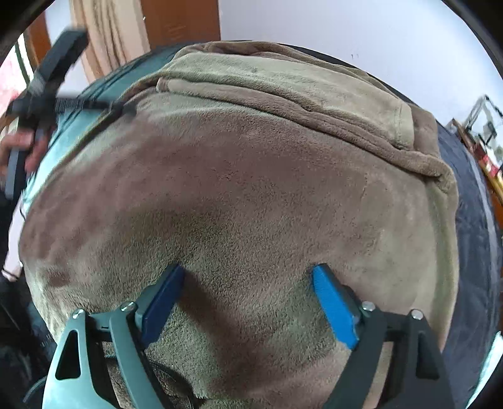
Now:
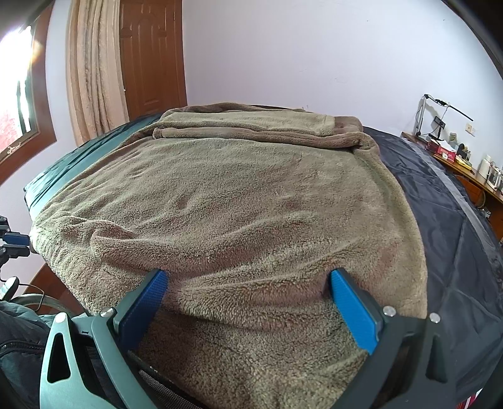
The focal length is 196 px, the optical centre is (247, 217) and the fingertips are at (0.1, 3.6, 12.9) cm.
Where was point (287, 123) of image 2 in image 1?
[349, 100]
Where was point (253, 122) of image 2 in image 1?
[302, 89]
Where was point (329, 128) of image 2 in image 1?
[408, 136]
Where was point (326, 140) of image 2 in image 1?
[401, 158]
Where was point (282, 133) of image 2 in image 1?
[344, 124]
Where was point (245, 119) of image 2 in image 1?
[290, 80]
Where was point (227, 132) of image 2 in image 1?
[260, 102]
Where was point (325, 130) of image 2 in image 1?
[402, 136]
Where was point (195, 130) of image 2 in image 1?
[213, 89]
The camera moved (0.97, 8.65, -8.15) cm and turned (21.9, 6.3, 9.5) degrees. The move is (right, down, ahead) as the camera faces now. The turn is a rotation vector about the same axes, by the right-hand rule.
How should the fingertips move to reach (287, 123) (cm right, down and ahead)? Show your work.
Same point in image 1: (349, 100)
Lens distortion: too large to triangulate
Estimated depth: about 28.1 cm
Right of the camera: about 6.3 cm
Down from the camera: about -15.0 cm
From the fingertips = (right, down, depth) - fingertips = (6.3, -15.0, 28.1) - (0.1, 3.6, 12.9) = (6.2, -18.6, 15.2) cm
Would the fingertips close on that exact spot? no
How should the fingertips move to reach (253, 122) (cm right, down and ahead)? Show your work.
Same point in image 1: (302, 89)
Lens distortion: too large to triangulate
Estimated depth: about 27.9 cm
Right of the camera: about 0.9 cm
Down from the camera: about -14.8 cm
From the fingertips = (right, down, depth) - fingertips = (0.9, -14.8, 27.9) - (0.1, 3.6, 12.9) = (0.8, -18.4, 15.0) cm
Would the fingertips close on that exact spot? no
